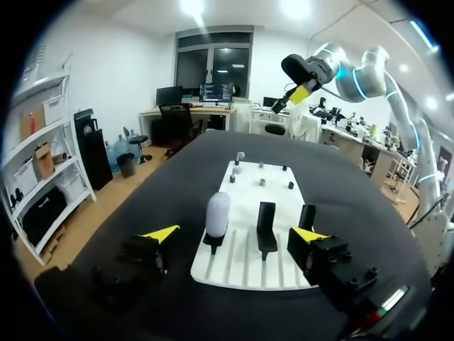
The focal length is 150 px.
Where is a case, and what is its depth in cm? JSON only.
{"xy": [218, 213], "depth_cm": 15.4}
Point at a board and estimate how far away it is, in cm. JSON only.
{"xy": [245, 273], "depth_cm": 13.4}
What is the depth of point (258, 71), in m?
2.30
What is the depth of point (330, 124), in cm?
153.7
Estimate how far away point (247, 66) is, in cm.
236.8
